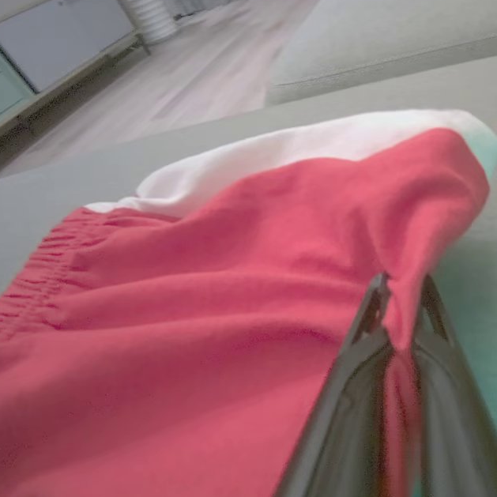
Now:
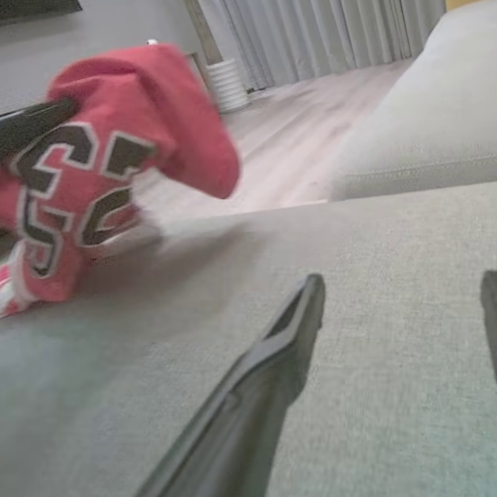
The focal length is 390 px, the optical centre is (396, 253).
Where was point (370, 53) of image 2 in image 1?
out of view
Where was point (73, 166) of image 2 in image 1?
moved
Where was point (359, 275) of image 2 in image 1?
hidden
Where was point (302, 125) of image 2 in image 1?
[240, 50]
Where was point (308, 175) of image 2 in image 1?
[252, 103]
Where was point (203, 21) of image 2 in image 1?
out of view
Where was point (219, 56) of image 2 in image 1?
out of view
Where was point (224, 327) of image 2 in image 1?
hidden
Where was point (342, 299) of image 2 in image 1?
hidden
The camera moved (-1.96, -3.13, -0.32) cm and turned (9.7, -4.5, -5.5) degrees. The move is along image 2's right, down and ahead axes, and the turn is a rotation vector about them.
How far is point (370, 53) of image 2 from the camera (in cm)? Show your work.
In image 1: out of view, so can't triangulate
Depth by eye ≈ 340.3 cm
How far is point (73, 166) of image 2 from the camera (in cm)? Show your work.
In image 1: it moved, so can't triangulate
Depth by eye ≈ 22.2 cm
